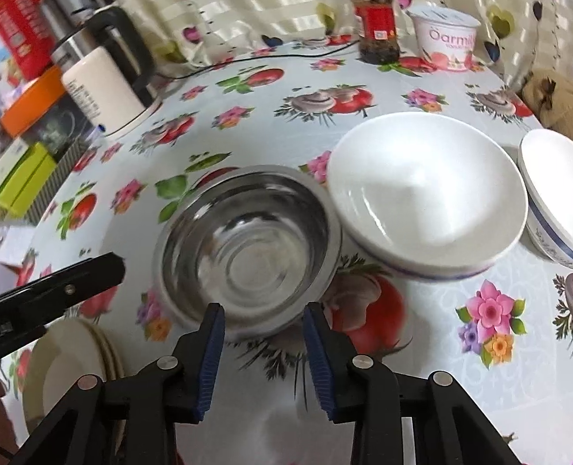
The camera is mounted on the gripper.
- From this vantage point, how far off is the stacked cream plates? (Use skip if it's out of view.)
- 0.17 m.
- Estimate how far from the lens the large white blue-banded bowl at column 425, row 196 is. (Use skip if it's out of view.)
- 0.16 m.
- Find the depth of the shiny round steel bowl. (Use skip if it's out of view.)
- 0.20 m.
